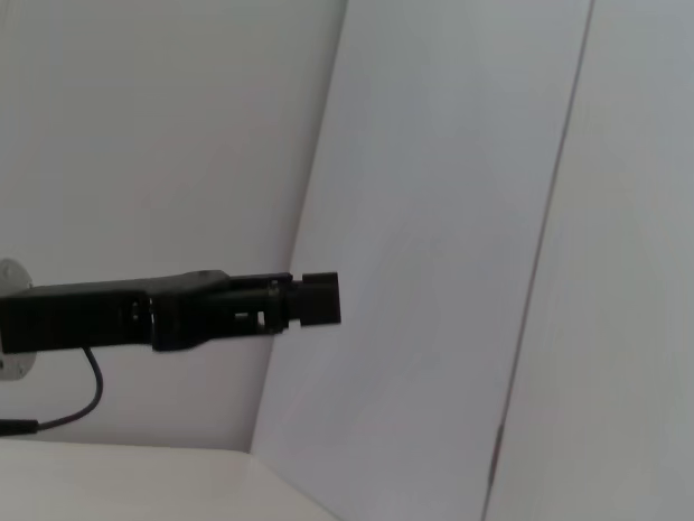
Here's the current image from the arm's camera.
I want to know how far the spot at pixel (419, 392) is from the camera.
That's 620 millimeters.
The spot at pixel (541, 312) — depth?
It's roughly 522 millimeters from the lens.
Tell me how far into the scene the spot at pixel (77, 191) sits, measured from the camera.
The depth is 719 millimeters.
Not the pixel distance, the real one: how far is the spot at pixel (77, 191) from the spot at pixel (114, 194)?
Around 38 millimeters, point to point.
Tell me how far into the scene the spot at pixel (399, 164) sits, measured from the camera.
It's about 705 millimeters away.
